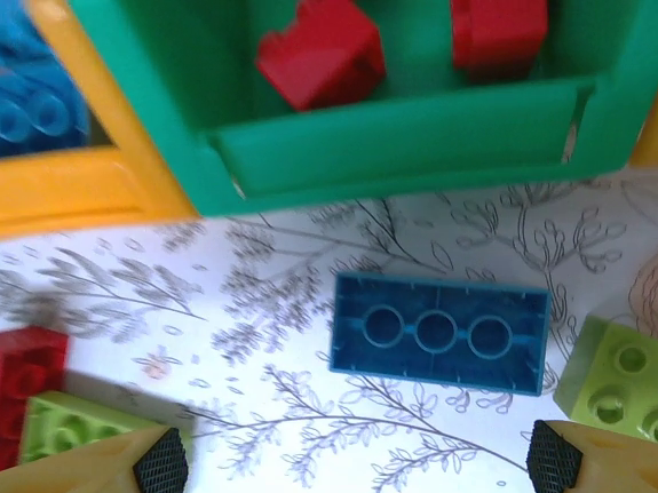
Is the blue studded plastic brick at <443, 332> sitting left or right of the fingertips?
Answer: right
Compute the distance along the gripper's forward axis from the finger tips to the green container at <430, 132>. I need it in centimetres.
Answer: 4.8
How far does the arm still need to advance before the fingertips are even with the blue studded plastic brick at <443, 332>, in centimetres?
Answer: 4.6
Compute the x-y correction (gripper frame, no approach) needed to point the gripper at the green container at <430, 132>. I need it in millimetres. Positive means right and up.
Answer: +19, +57
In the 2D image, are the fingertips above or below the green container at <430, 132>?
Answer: below
